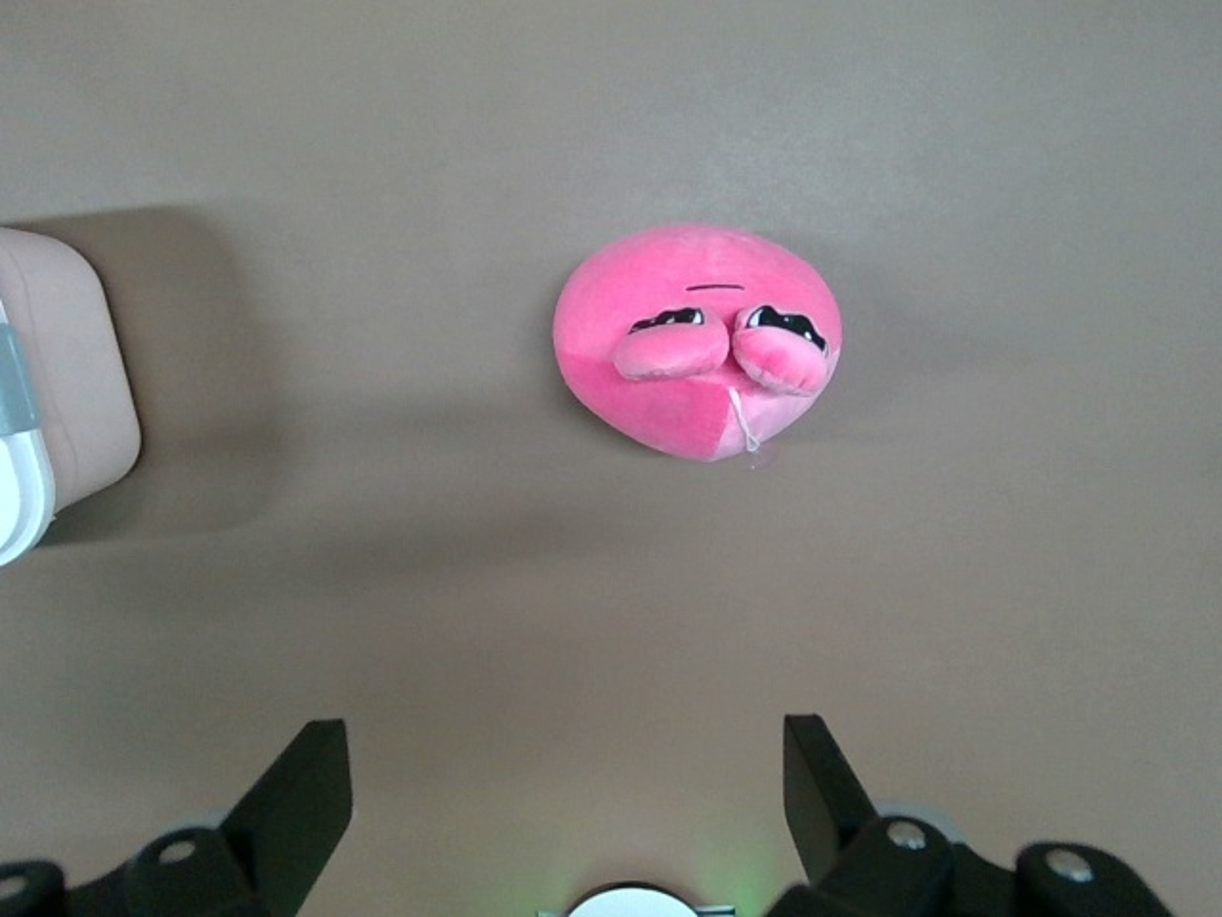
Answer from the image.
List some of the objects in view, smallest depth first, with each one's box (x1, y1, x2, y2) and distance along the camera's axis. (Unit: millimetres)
1. pink plush toy: [554, 225, 842, 460]; 377 mm
2. white plastic container: [0, 227, 139, 565]; 489 mm

